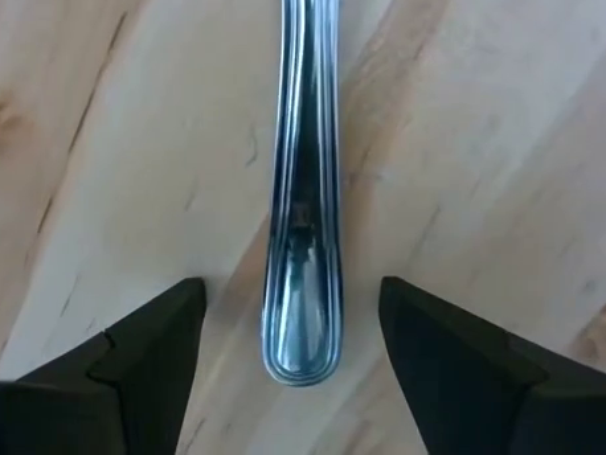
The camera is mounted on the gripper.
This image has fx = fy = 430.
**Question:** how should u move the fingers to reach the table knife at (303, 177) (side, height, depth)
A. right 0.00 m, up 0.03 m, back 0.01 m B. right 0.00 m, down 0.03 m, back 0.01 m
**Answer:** A

